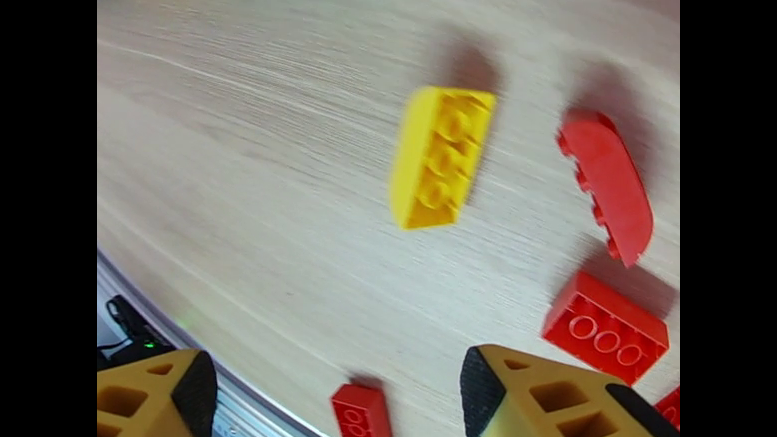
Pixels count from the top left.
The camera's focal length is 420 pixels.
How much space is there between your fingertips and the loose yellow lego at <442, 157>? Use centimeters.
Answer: I estimate 10.8 cm.
